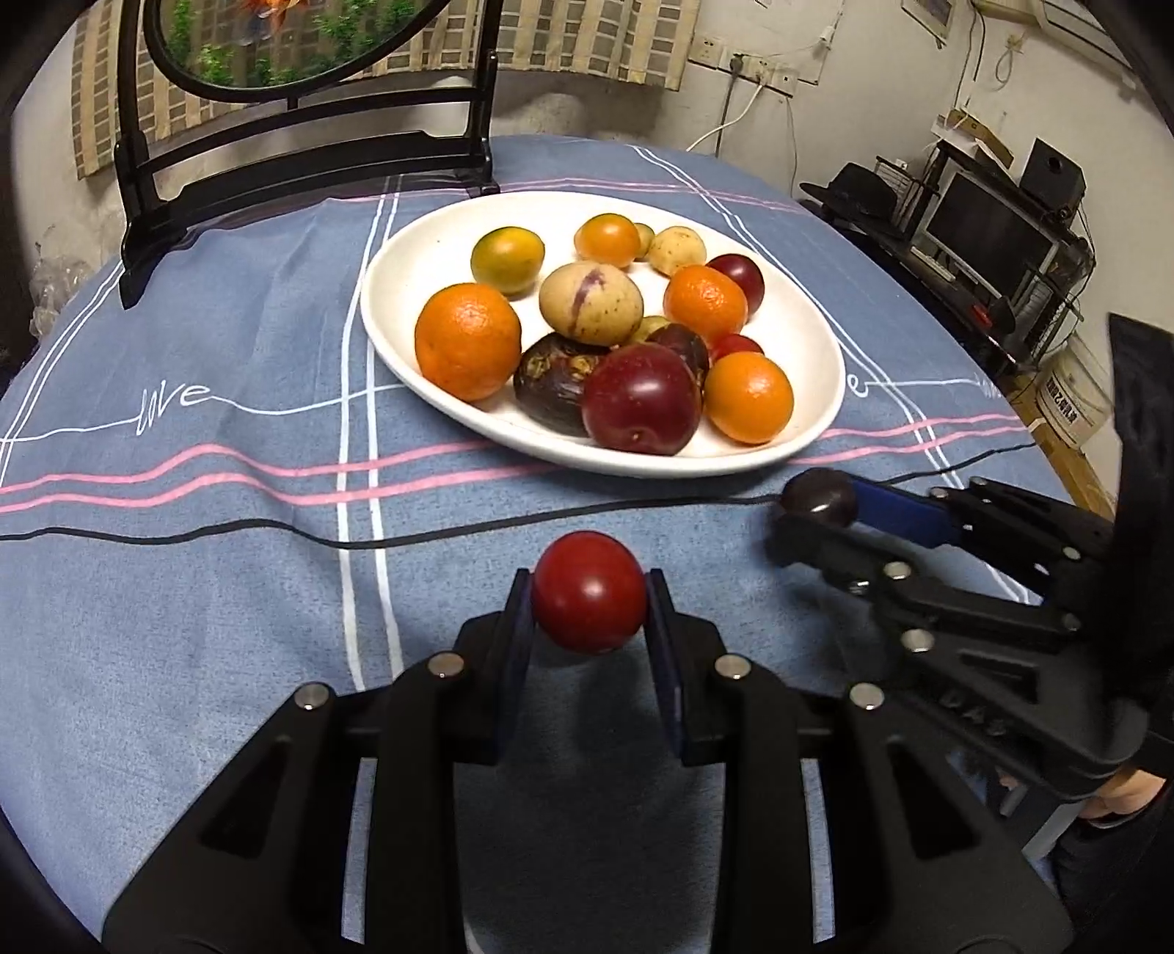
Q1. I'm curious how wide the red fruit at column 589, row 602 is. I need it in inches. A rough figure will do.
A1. 1 inch

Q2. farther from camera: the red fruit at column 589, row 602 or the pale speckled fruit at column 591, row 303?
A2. the pale speckled fruit

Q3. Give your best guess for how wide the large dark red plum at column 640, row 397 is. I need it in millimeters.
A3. 38 millimeters

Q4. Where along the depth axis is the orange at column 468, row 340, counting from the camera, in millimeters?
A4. 147 millimeters

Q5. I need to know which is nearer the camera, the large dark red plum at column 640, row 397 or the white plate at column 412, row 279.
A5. the large dark red plum

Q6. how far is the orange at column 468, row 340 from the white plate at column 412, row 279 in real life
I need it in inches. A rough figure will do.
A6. 4 inches

